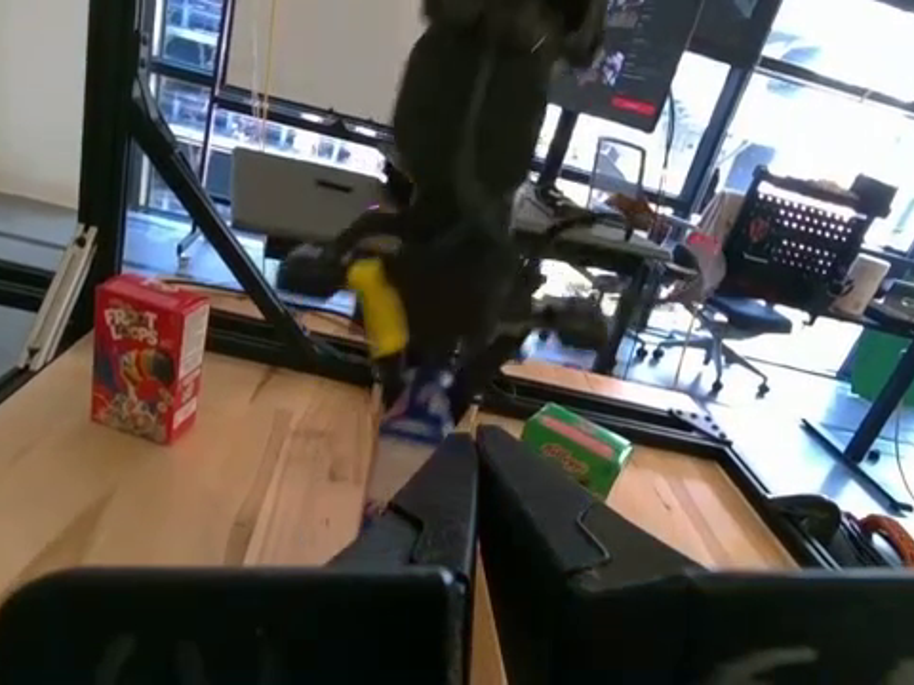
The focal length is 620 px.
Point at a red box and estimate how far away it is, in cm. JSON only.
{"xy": [147, 358], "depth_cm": 47.7}
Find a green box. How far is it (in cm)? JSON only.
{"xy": [579, 448], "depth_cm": 43.3}
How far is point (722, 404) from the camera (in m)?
3.319
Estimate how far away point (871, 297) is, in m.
2.302
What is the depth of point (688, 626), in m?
0.038
